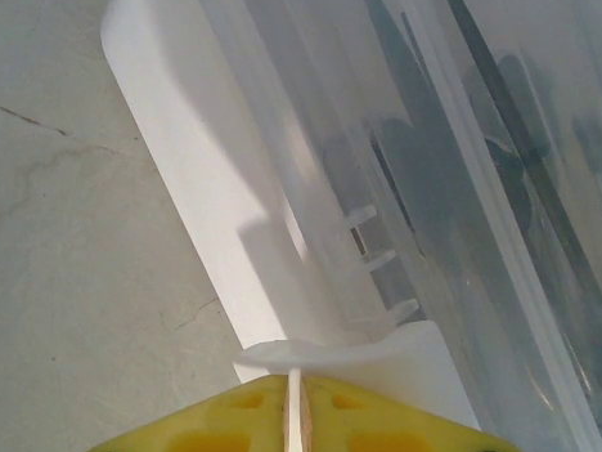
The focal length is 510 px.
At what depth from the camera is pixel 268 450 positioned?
0.214ft

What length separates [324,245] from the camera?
0.334ft

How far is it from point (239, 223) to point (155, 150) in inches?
1.70

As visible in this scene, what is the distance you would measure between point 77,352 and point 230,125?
7.4 centimetres

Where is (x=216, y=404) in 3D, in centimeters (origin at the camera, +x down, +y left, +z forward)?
(2.7, 1.3, 7.8)

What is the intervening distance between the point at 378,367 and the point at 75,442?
0.088m

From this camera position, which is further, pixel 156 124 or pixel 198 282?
pixel 198 282

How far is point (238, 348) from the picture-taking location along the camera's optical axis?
15.8 centimetres

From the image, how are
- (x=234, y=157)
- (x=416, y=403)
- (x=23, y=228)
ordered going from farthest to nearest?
(x=23, y=228) > (x=234, y=157) > (x=416, y=403)

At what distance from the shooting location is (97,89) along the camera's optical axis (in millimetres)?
146

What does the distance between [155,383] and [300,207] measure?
0.075 m

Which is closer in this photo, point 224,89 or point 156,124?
point 224,89

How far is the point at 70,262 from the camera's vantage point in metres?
0.134

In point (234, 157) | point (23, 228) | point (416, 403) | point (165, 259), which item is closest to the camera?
point (416, 403)

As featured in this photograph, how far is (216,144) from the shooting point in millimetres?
113

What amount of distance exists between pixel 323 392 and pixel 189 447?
0.074ft

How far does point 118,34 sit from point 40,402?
96 millimetres

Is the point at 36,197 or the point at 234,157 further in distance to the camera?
the point at 36,197

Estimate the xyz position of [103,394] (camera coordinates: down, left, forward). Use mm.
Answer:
(45, 52, 134)

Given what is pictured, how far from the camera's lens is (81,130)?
0.141 meters

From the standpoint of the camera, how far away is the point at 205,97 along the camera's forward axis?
110 mm

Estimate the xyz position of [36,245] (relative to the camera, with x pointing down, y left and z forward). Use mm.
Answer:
(5, 69, 130)

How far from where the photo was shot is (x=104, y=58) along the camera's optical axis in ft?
0.486
